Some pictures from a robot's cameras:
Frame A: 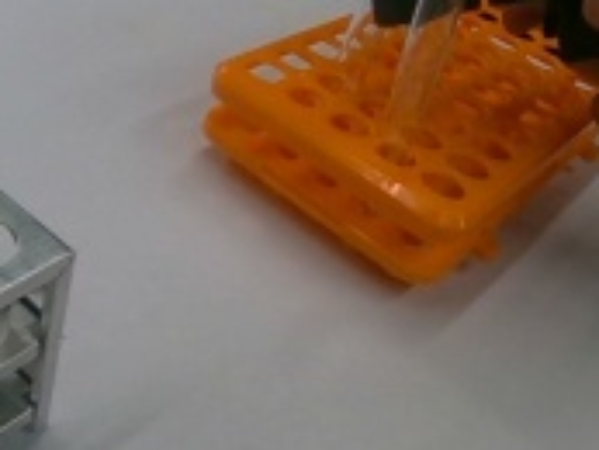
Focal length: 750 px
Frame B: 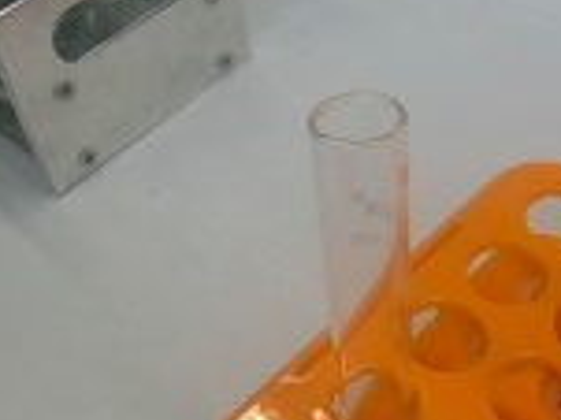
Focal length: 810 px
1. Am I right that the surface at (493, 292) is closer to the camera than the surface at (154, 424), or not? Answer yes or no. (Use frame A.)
No
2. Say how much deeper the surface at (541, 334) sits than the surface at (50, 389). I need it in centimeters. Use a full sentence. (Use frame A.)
The front-to-back separation from the surface at (50, 389) back to the surface at (541, 334) is 12.4 centimetres.
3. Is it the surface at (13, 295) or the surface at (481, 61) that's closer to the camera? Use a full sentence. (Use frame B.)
Measured from the camera, the closer of the surface at (13, 295) and the surface at (481, 61) is the surface at (13, 295).
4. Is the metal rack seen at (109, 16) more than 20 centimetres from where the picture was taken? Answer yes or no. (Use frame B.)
Yes
